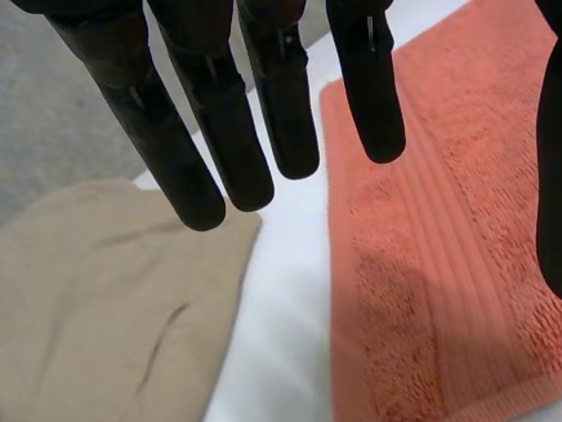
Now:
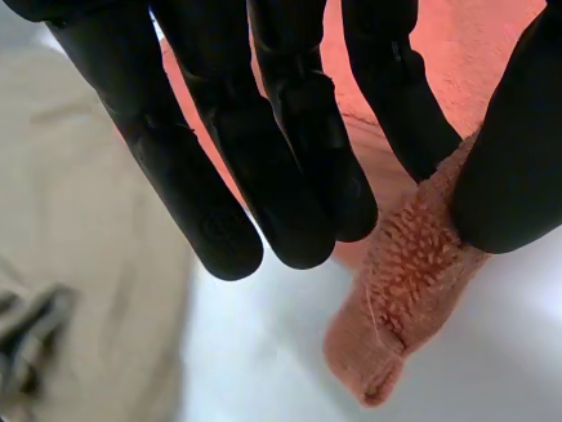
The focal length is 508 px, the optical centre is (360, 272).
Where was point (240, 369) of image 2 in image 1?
out of view
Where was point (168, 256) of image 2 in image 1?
out of view
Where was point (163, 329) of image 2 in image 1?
out of view
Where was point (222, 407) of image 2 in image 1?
out of view
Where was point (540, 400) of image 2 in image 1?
out of view
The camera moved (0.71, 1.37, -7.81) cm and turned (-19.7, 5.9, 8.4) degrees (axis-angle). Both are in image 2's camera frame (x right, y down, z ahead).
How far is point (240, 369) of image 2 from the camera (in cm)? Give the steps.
In image 1: out of view, so can't triangulate
Depth ~ 28.0 cm
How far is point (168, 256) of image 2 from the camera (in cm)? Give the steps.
In image 1: out of view, so can't triangulate
Depth ~ 32.0 cm
